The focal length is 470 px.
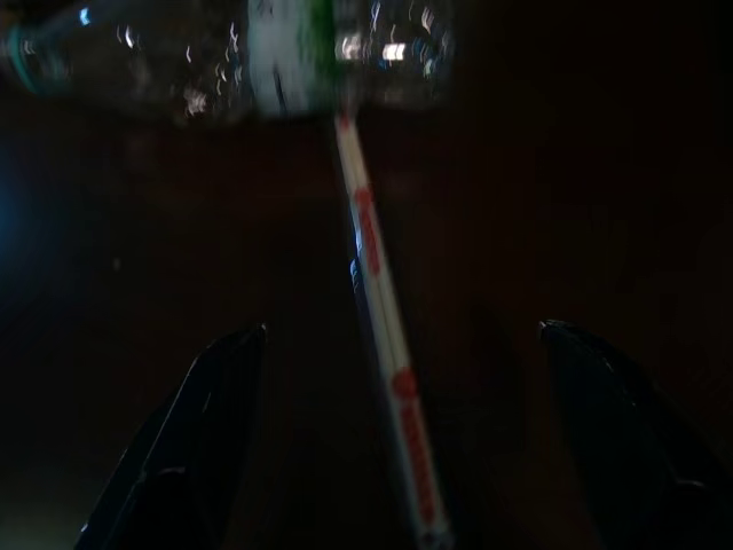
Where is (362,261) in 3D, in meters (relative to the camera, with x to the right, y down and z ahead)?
(-0.001, -0.003, 0.154)

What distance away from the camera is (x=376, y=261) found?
0.503 feet

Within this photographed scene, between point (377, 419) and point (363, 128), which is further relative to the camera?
point (363, 128)

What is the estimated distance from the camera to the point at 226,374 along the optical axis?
8.0cm

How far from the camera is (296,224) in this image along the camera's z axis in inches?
6.56

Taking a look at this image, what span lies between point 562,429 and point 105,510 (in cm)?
8.8

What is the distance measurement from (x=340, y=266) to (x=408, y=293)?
0.079 ft

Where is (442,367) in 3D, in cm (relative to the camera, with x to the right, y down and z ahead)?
(2.2, 2.8, 13.5)

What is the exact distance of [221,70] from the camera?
0.18m

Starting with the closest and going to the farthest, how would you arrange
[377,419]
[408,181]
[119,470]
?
[119,470] → [377,419] → [408,181]

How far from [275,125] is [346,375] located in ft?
0.36

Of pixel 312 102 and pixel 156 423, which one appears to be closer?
pixel 156 423

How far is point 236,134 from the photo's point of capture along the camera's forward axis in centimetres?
18.9

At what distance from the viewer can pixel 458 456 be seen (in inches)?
4.75

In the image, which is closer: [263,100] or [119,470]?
[119,470]

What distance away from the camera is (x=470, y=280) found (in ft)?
0.50

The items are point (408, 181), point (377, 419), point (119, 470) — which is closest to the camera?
point (119, 470)

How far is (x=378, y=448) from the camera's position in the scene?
0.397 ft

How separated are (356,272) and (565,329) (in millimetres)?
71

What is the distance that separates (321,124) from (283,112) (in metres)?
0.02

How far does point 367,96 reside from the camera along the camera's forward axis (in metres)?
0.19

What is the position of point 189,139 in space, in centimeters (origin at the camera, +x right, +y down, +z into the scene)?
(-7.1, -5.3, 18.8)
